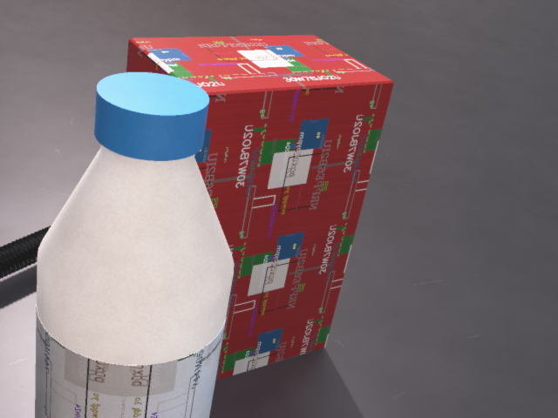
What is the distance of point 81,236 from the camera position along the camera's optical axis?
0.200 m

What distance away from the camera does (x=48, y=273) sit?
8.11 inches

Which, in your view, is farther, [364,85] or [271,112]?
[364,85]

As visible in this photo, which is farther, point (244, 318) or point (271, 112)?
point (244, 318)

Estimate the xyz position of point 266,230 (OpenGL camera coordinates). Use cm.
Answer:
(-0.6, -0.9, -32.3)

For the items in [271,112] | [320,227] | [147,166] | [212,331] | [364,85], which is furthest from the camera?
[320,227]

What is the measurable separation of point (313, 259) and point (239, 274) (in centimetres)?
4.1

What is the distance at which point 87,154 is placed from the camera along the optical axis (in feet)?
1.764

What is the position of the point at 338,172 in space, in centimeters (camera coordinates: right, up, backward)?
(2.7, 1.6, -32.9)

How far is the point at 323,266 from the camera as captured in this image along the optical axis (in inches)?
14.07

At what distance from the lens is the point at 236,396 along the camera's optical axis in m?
0.350

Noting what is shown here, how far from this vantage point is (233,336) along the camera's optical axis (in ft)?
1.138

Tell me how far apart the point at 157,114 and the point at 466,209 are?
41.9cm

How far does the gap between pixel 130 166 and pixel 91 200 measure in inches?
0.61

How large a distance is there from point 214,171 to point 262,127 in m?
0.026

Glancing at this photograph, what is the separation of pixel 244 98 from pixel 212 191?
40mm

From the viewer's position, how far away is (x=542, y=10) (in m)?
1.306

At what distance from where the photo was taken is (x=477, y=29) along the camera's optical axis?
1093 mm

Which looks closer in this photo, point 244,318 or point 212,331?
point 212,331

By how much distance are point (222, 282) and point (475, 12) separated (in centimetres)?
108.6

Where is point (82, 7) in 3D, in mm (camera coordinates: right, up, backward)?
(-227, 233, -850)

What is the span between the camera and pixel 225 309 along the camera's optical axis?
0.225 meters

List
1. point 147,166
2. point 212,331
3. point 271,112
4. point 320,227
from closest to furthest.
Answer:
1. point 147,166
2. point 212,331
3. point 271,112
4. point 320,227
